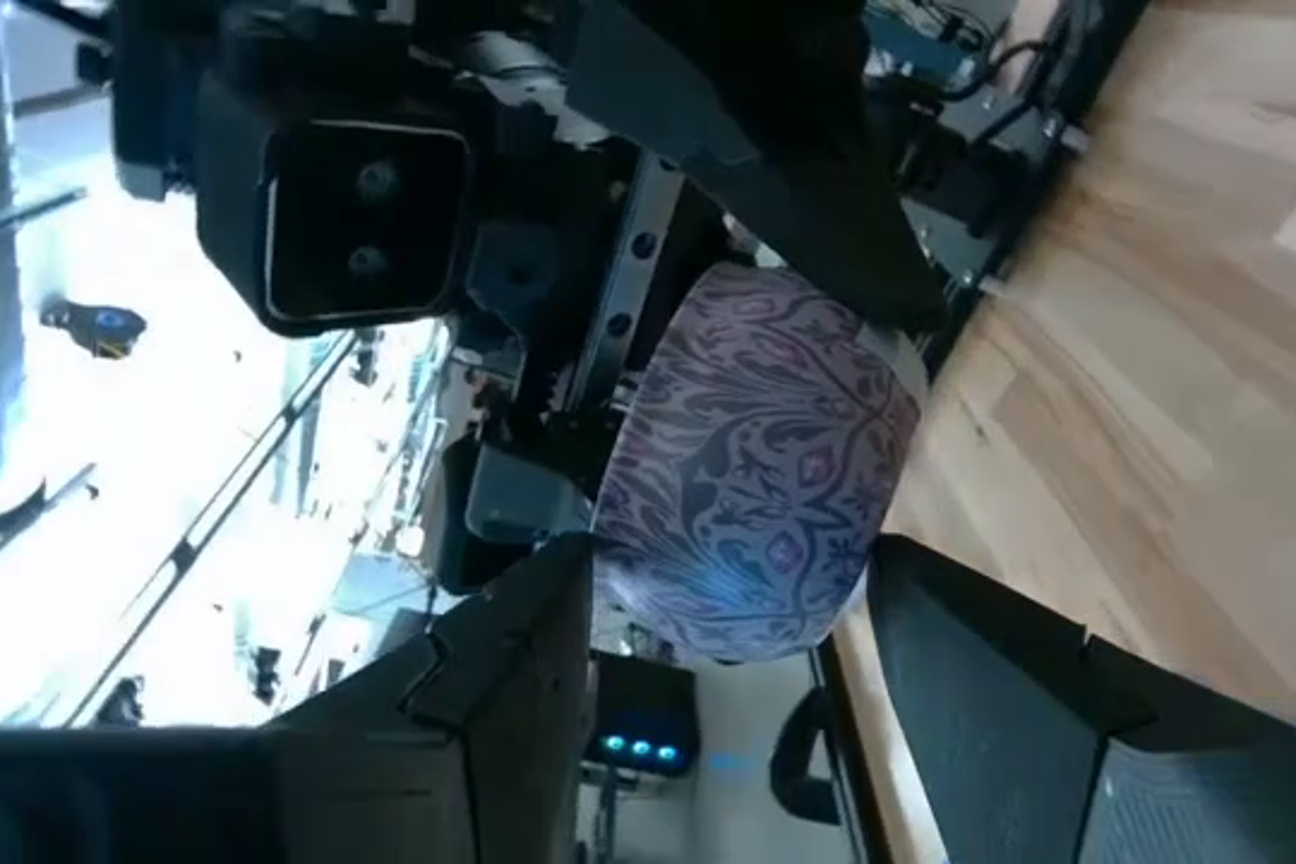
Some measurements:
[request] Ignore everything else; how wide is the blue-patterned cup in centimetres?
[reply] 3.8
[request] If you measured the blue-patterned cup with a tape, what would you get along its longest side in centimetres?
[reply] 5.5
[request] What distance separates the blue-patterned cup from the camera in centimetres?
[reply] 10.6
